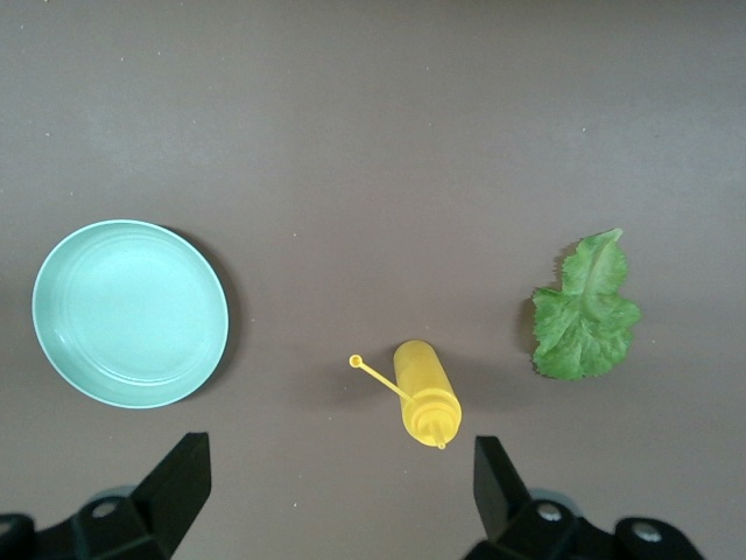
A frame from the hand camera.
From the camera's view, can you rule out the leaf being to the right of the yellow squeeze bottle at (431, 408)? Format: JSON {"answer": "no"}
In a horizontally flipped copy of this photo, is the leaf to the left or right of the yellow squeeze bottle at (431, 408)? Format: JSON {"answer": "left"}
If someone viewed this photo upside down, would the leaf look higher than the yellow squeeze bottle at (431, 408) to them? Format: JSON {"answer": "no"}
